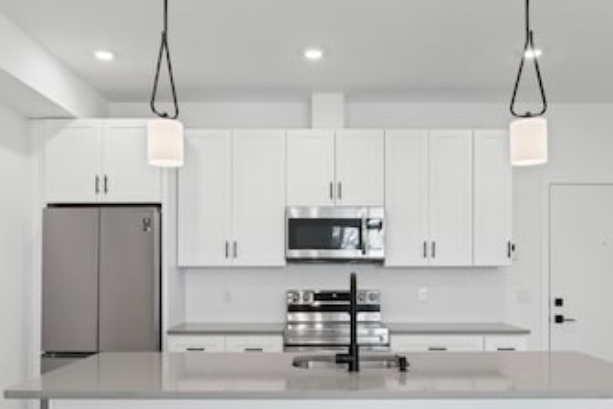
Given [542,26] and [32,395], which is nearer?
[32,395]

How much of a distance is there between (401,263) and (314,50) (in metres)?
1.68

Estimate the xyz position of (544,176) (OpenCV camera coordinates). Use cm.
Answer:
(196, -22, 511)

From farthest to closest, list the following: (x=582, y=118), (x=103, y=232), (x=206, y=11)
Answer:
(x=582, y=118)
(x=103, y=232)
(x=206, y=11)

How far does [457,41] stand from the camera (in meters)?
3.86

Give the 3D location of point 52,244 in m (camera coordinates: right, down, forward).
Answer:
(-1.77, 0.29, 4.37)

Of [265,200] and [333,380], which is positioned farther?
[265,200]

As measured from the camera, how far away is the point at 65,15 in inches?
139

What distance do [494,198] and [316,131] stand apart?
1434mm

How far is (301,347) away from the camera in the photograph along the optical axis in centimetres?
438

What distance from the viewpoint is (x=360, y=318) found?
4800 mm

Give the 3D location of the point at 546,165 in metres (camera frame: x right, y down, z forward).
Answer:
(1.95, -0.30, 5.05)

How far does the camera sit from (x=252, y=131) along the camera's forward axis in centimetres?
474

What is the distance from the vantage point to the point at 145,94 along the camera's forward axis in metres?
5.02

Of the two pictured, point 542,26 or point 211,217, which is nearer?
point 542,26

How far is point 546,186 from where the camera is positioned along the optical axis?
5103 millimetres

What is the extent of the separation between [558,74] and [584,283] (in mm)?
1725

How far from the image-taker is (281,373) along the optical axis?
2.51 metres

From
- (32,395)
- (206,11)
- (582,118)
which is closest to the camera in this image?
(32,395)

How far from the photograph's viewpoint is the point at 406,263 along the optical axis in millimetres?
4657

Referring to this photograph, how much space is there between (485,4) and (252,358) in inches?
86.2

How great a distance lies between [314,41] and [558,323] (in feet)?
9.89

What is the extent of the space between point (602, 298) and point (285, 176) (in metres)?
2.78
